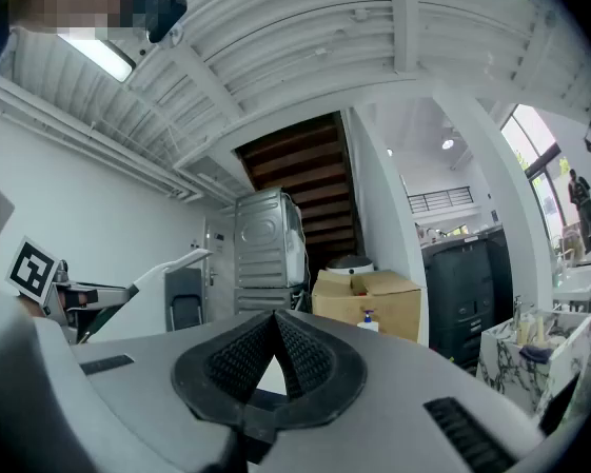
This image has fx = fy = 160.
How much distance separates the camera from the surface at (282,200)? about 4.3 feet
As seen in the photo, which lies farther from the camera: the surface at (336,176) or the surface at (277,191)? the surface at (336,176)
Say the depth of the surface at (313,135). about 5.1 feet
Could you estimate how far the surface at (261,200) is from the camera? about 4.4 feet
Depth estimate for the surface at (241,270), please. about 4.1 feet
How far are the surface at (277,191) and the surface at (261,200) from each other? about 0.5 feet
